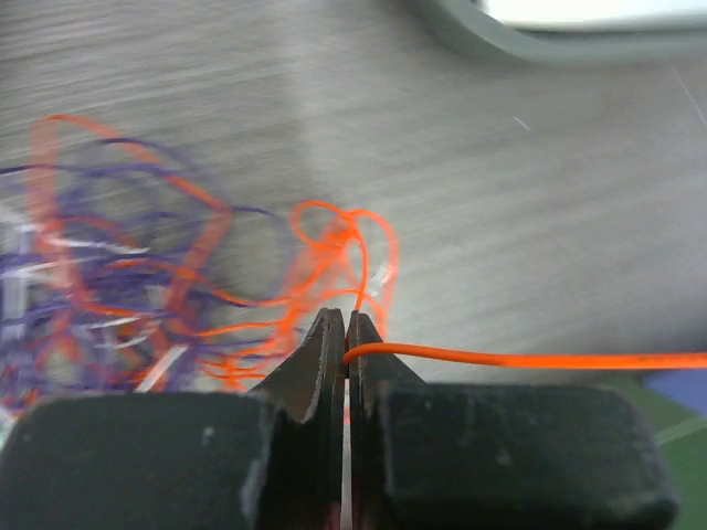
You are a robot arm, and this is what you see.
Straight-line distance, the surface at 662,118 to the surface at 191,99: 250 millimeters.
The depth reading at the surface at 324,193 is 220 millimeters.
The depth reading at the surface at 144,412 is 33 millimeters.
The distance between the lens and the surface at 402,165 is 223 millimeters.
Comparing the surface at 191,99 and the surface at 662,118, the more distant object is the surface at 662,118.
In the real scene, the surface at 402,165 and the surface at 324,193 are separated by 43 millimeters, point to point.
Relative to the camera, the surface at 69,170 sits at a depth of 202 millimeters.
